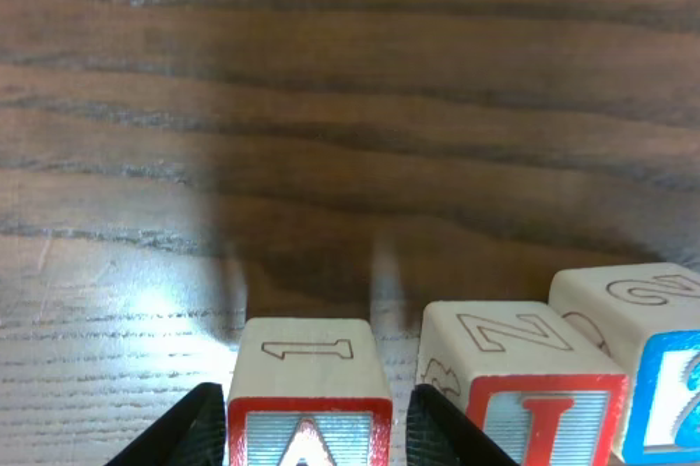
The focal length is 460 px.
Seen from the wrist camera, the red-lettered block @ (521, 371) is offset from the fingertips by 3.8 cm to the right.
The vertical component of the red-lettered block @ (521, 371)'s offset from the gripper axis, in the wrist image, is 1.7 cm up.
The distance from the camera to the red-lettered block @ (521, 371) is 8.0 cm.
